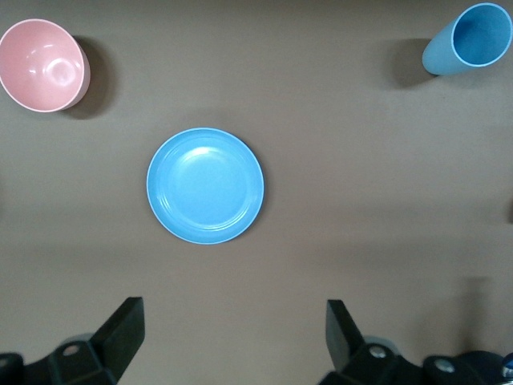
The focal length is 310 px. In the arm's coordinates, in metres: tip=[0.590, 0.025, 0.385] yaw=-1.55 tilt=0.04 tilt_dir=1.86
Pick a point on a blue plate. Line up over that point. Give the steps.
Blue plate: at (206, 184)
Spot straight below the gripper: (257, 201)
Offset right in the image ≈ -0.088 m
Offset up in the image ≈ 0.029 m
Image right, in the arm's axes = (cos(yaw), sin(yaw)) = (cos(-1.55), sin(-1.55)) = (0.021, -1.000)
Image up, in the arm's axes = (-sin(yaw), cos(yaw)) = (1.000, 0.021)
Move = offset right · image right + offset up · image up = -0.088 · (0.021, -1.000) + 0.029 · (1.000, 0.021) = (0.027, 0.089) m
New position = tip + move = (0.590, 0.025) + (0.027, 0.089) = (0.617, 0.114) m
Distance to move = √(0.027² + 0.089²) = 0.093 m
Already lined up (within 0.02 m)? 0.093 ≥ 0.02, so no
